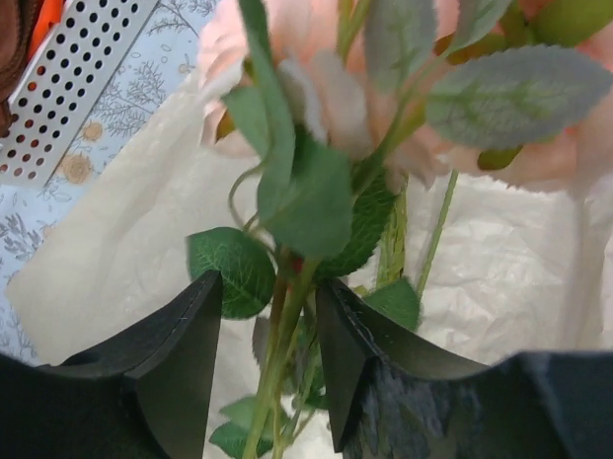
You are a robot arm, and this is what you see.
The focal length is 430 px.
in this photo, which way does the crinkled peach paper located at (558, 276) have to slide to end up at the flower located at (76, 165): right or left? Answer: left
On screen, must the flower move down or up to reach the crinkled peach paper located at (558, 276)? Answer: down
